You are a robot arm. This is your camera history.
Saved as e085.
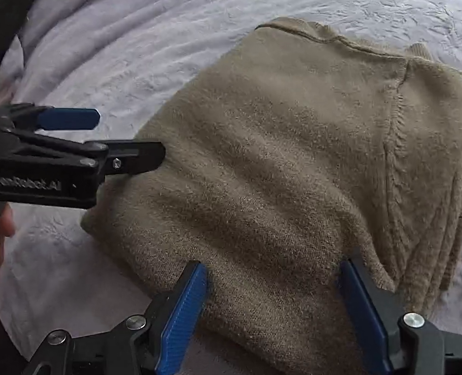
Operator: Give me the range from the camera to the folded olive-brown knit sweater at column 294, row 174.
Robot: Approx. 0.133 meters
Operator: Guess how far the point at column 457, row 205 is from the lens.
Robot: Approx. 0.101 meters
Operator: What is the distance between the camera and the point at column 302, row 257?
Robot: Approx. 0.113 meters
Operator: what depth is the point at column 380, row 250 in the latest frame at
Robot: Approx. 0.104 meters
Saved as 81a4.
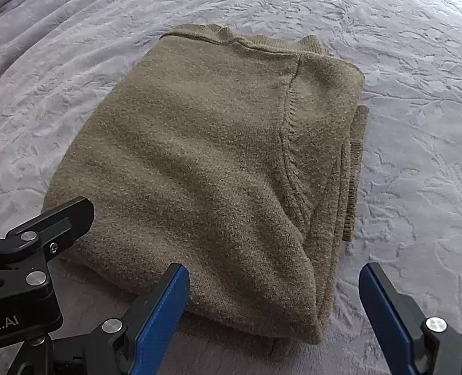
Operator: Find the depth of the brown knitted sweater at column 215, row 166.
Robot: Approx. 0.170 meters
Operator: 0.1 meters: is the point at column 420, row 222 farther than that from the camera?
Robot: Yep
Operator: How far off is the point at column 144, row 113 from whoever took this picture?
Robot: Approx. 0.202 meters
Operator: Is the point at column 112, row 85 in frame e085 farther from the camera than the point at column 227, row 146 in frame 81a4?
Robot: Yep
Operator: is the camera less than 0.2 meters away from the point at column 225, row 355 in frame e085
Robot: Yep
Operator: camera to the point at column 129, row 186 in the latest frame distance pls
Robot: Approx. 0.167 meters
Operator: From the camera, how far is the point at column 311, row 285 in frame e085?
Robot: Approx. 0.109 meters
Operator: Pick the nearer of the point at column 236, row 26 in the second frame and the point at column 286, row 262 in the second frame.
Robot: The point at column 286, row 262 in the second frame
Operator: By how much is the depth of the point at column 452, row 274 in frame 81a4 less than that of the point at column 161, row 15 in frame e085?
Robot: 0.360 meters
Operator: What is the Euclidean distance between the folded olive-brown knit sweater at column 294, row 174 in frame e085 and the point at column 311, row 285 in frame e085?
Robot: Approx. 0.052 meters
